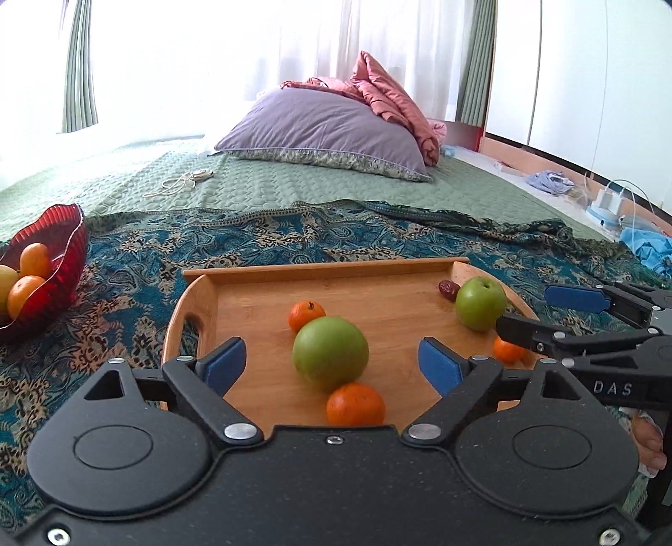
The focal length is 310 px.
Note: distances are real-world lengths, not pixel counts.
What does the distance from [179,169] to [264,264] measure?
2.029 ft

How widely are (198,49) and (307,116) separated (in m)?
0.878

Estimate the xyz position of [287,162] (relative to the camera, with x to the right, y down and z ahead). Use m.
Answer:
(-0.147, -0.318, 0.937)

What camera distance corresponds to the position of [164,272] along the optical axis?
35.7cm

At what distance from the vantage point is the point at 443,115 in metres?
1.631

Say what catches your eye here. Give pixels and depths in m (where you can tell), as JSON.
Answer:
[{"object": "wooden tray", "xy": [391, 266], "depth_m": 0.393}, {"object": "red glass bowl", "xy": [63, 260]}, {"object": "cable", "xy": [180, 182]}, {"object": "brown date", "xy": [448, 290], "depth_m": 0.356}, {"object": "purple pillow", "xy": [327, 126], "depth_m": 0.898}]

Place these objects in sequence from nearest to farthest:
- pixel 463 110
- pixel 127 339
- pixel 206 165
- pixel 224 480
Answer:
1. pixel 224 480
2. pixel 127 339
3. pixel 206 165
4. pixel 463 110

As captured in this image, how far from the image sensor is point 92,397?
0.066 m

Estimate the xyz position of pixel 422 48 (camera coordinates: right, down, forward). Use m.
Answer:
(0.495, -1.205, 1.397)

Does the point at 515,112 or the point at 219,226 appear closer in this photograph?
the point at 219,226

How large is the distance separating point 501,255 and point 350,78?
3.199 feet

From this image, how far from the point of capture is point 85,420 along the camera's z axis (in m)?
0.050

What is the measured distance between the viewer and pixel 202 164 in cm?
88.9

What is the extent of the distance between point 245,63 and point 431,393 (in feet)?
5.285

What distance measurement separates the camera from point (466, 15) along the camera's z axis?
51.21 inches

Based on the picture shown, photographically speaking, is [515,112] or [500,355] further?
[515,112]

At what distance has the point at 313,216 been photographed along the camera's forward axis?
0.521 metres

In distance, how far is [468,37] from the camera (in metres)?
1.379
